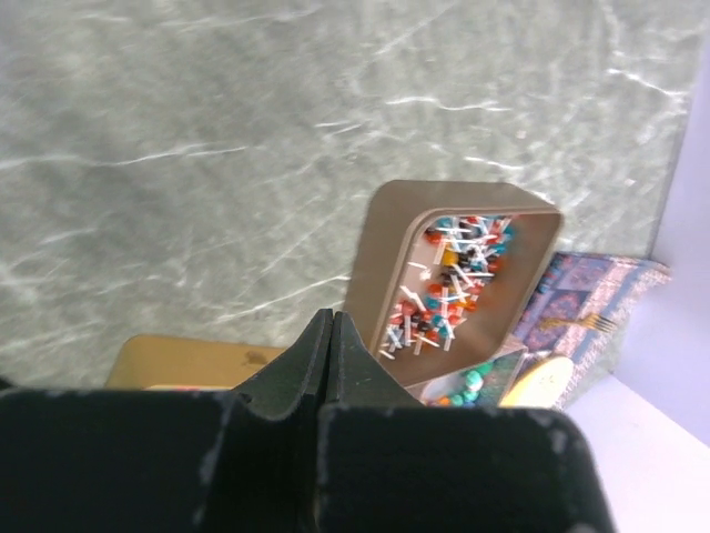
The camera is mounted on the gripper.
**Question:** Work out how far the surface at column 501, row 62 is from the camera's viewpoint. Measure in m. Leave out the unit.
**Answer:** 0.339

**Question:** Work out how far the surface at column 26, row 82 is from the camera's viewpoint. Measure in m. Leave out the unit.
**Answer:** 0.199

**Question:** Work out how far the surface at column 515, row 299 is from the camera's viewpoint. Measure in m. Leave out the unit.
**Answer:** 0.452

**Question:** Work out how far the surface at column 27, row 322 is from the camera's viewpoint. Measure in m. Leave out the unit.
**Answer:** 0.256

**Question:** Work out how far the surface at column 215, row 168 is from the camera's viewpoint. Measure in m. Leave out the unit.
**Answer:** 0.266

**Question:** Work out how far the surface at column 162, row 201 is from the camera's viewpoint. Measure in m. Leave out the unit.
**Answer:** 0.260

